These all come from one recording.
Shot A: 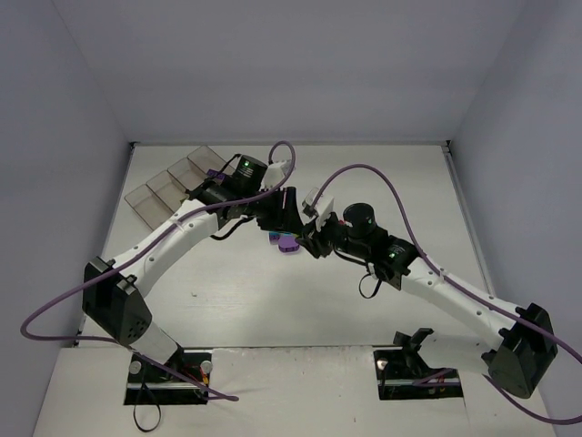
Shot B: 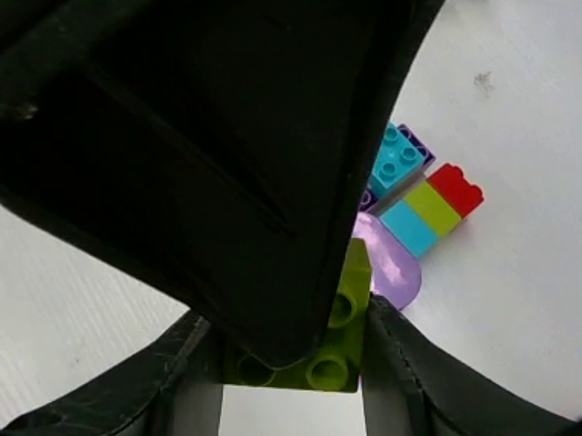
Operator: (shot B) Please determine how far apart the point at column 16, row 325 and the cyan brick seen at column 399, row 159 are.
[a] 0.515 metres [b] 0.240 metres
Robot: b
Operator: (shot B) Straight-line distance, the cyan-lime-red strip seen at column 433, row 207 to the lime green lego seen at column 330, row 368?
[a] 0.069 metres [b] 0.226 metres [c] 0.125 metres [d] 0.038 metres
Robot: b
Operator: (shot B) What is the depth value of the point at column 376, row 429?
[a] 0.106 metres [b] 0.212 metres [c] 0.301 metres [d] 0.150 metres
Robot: a
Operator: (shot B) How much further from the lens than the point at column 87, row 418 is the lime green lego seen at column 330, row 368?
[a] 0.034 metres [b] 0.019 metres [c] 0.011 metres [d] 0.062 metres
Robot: d
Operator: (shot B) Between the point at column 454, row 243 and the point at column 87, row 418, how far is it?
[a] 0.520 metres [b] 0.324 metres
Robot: b
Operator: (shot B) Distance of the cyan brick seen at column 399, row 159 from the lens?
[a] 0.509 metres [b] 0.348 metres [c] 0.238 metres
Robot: b
